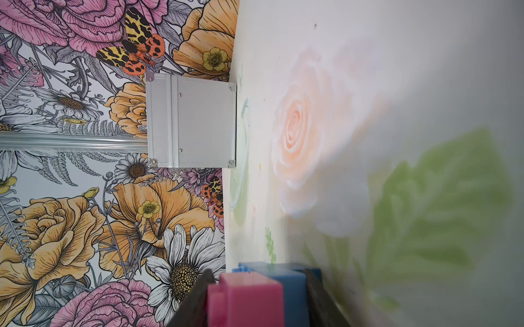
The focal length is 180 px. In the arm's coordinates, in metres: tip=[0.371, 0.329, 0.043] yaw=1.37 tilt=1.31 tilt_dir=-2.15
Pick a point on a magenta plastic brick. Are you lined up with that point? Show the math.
Magenta plastic brick: pixel (250, 299)
Where the gripper would land, going straight down: (324, 263)
Gap right in the image: about 0.027 m (as if seen from straight overhead; perspective puts the point's pixel left of the landing spot)
Gap up in the image: about 0.011 m (as if seen from straight overhead; perspective puts the point's pixel below the landing spot)
Image right, in the arm's axes = (cos(yaw), sin(yaw)) = (cos(1.37), sin(1.37)) = (0.199, 0.980)
Image up, in the arm's axes = (-sin(yaw), cos(yaw)) = (-0.980, 0.199)
Move = gap right * image right + gap up * image up = 0.027 * (0.199, 0.980) + 0.011 * (-0.980, 0.199) = (-0.005, 0.029) m
Goal = tip + move = (0.371, 0.329) + (-0.005, 0.029) = (0.366, 0.358) m
Distance to move = sqrt((-0.005)^2 + 0.029^2) = 0.029 m
Lined up (within 0.02 m)? 0.029 >= 0.02, so no
